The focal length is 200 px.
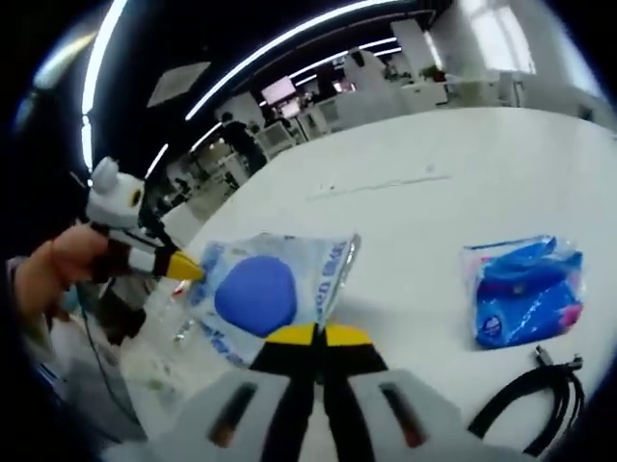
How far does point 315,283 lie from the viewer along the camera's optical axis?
141 mm

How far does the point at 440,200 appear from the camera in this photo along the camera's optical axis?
0.25 m

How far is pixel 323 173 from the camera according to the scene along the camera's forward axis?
50.2 centimetres

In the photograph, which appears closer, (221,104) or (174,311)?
(174,311)

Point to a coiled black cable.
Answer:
(540, 387)

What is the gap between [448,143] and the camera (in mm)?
360

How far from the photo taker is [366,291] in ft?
0.65

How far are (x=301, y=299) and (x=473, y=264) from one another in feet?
0.56

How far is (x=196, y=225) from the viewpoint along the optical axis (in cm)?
182.1

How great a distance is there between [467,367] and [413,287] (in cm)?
9.7

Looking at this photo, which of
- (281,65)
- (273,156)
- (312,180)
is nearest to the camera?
(312,180)

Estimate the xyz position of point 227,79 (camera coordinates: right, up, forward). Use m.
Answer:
(-2.005, 3.474, 3.174)

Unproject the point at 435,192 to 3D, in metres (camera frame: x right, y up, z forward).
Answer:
(0.177, 0.063, 0.263)

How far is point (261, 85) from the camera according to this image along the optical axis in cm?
420.6

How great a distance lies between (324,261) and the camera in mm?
146

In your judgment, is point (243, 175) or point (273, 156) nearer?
point (273, 156)

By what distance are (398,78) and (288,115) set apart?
10.391 ft

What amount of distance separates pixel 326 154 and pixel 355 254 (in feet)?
1.89
